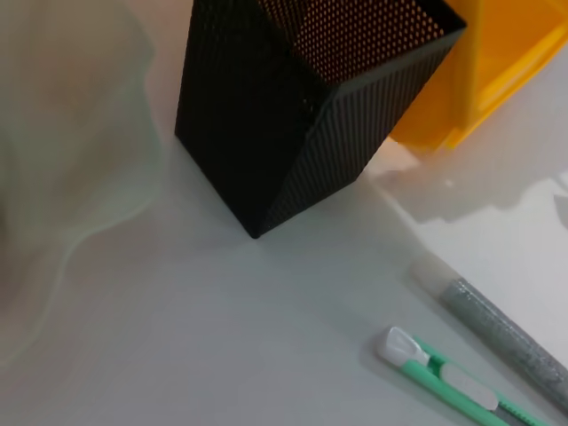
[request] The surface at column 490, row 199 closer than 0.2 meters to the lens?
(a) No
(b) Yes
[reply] (a) No
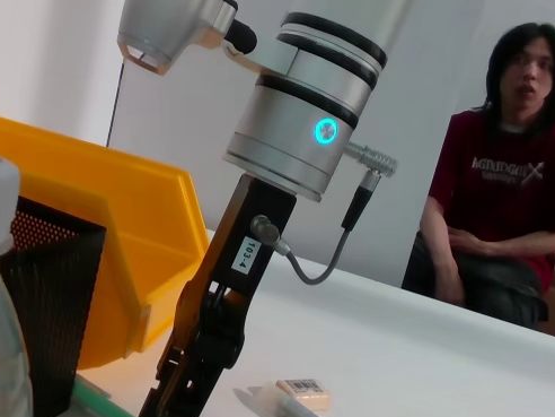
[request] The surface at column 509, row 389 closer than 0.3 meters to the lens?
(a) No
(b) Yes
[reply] (a) No
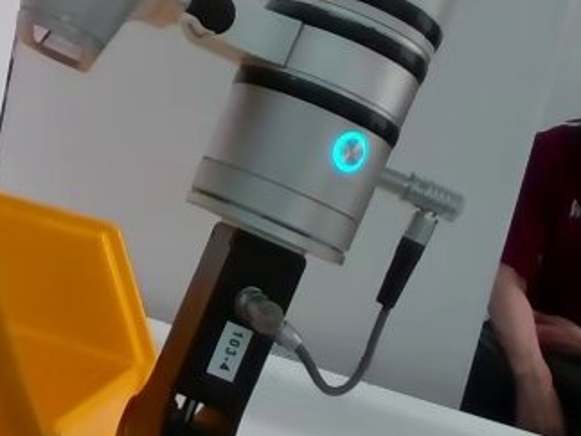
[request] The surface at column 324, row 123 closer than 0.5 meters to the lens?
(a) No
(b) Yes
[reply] (b) Yes
